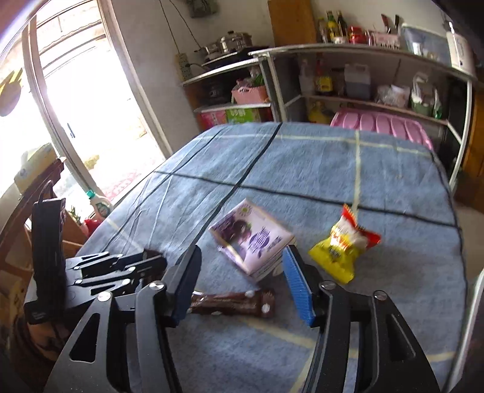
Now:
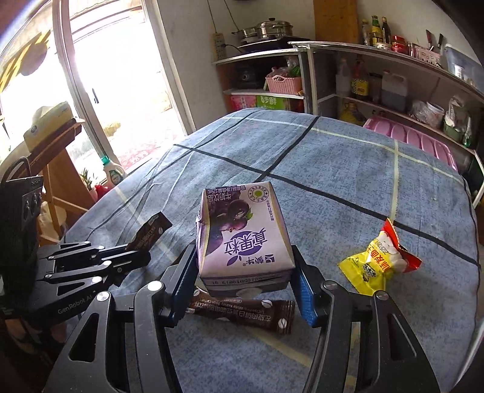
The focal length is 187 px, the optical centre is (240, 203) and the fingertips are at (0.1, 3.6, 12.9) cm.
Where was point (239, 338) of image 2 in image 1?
[233, 327]
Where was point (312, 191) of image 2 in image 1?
[279, 194]
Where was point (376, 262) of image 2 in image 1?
[337, 244]
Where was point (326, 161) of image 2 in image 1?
[290, 164]
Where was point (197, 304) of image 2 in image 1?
[193, 304]
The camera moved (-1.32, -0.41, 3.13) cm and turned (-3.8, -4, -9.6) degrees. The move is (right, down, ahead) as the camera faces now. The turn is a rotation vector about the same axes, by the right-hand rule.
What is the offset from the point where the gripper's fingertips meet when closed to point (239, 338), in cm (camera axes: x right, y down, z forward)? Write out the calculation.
Same point in image 1: (233, 327)
Lens distortion: too large to triangulate
Estimated depth ≈ 11.2 cm
Right of the camera ≈ -0.1 cm
Down from the camera ≈ 10.0 cm
Offset = (right, down, depth) - fingertips = (-0.1, 10.0, 11.2) - (0.1, 3.6, 12.9) = (-0.2, 6.4, -1.7) cm
Between the fingers? no
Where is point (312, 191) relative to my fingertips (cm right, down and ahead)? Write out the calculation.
Same point in image 1: (279, 194)
Lens distortion: too large to triangulate
Estimated depth ≈ 20.4 cm
Right of the camera ≈ 8.3 cm
Down from the camera ≈ -1.3 cm
Offset = (right, down, depth) - fingertips = (8.3, -1.3, 20.4) - (0.1, 3.6, 12.9) = (8.2, -4.9, 7.5) cm
Between the fingers? no
